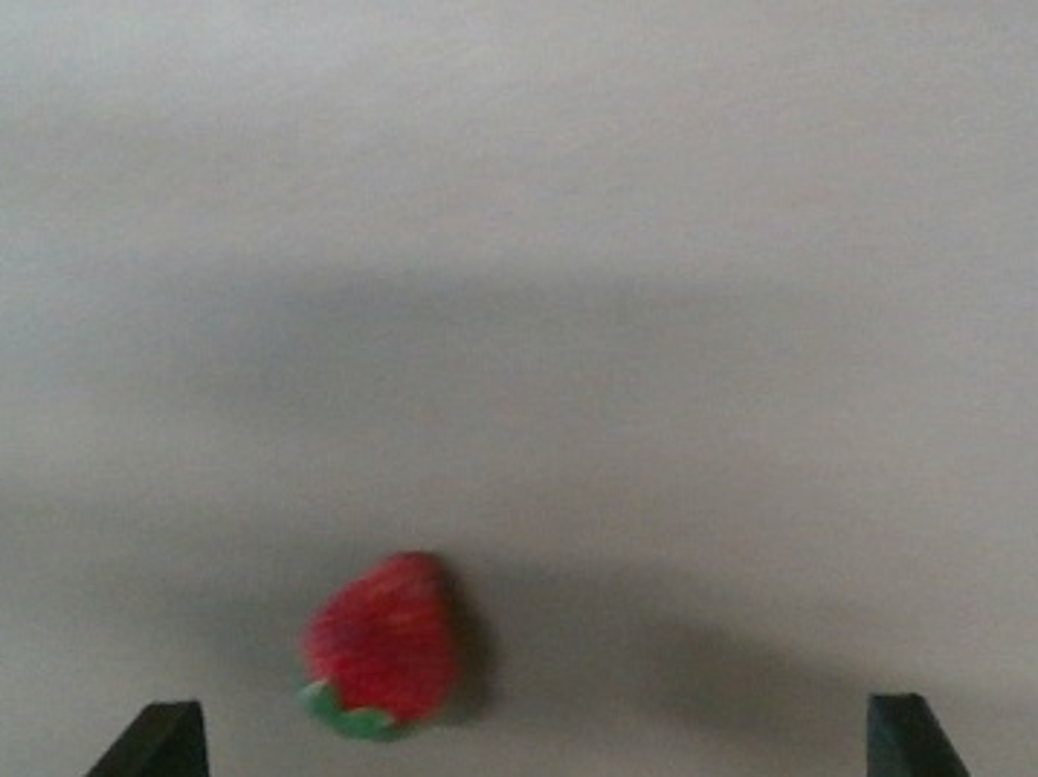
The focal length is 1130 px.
The breadth of the small red strawberry at [378, 647] is about 3.2 cm.
The range from the camera to the small red strawberry at [378, 647] is 23.5 cm.
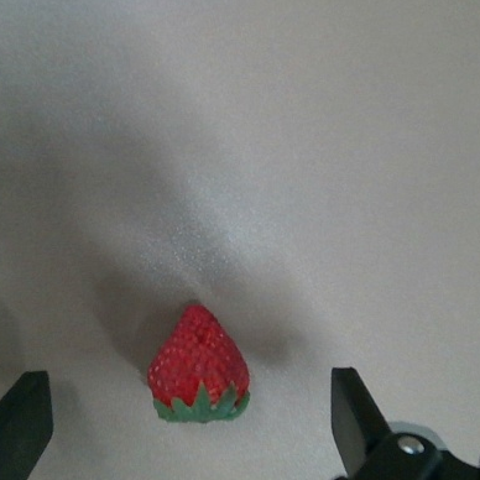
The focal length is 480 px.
The breadth of the strawberry at [199, 379] is about 2.9 cm.
The range from the camera to the strawberry at [199, 379] is 13.6 cm.
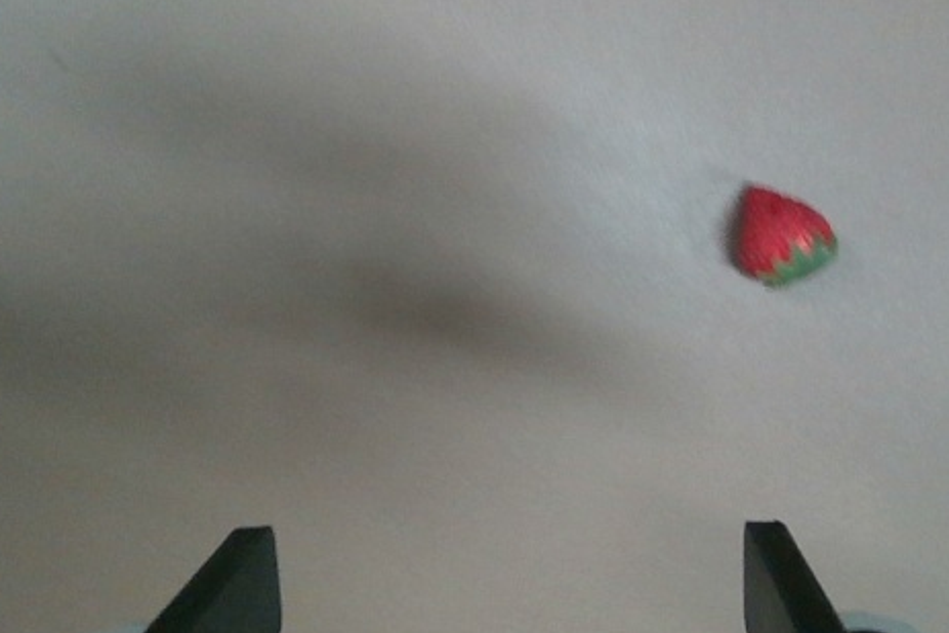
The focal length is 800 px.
The range from the camera to the small red strawberry at [786, 236] is 26.2 cm.
